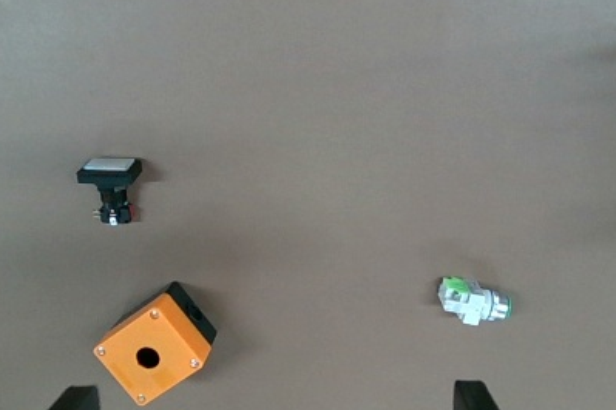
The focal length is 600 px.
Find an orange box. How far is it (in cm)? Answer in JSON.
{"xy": [161, 342], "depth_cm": 53.6}
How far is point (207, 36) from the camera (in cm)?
53.9
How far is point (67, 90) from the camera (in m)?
0.56
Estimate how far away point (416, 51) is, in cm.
53.4
